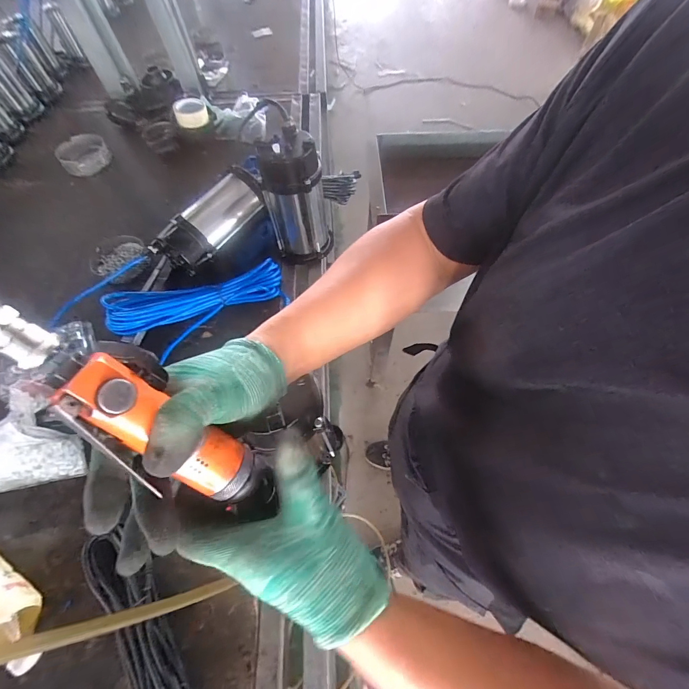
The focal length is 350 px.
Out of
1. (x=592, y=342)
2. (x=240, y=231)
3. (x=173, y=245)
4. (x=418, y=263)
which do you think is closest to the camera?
(x=592, y=342)

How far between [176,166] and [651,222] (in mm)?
1274

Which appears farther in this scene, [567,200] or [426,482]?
[426,482]

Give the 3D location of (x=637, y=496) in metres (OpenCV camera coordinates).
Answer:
(0.141, 0.073, 0.167)

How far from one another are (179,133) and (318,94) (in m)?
0.531

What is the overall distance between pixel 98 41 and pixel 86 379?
1.435m

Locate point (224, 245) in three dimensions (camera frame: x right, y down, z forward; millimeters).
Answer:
(-271, -223, 782)

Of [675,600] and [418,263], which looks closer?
[675,600]

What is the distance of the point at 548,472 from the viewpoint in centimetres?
21.1

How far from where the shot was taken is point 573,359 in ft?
0.637

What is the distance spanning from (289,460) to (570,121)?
0.286 meters

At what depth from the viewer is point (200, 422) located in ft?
0.679

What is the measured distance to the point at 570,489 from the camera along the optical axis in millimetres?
198

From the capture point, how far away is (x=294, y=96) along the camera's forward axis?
4.106 ft

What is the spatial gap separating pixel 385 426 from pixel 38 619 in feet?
3.805

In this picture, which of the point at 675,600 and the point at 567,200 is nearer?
the point at 675,600

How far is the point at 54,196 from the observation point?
102.3 cm

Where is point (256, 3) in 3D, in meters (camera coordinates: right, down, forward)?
(-0.451, -1.738, 1.767)

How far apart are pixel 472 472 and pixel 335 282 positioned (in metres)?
0.209

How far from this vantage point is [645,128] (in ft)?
0.593

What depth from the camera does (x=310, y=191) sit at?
692mm

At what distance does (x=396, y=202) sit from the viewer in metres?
1.294

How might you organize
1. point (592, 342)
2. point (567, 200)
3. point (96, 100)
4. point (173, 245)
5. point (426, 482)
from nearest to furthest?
point (592, 342) < point (567, 200) < point (426, 482) < point (173, 245) < point (96, 100)
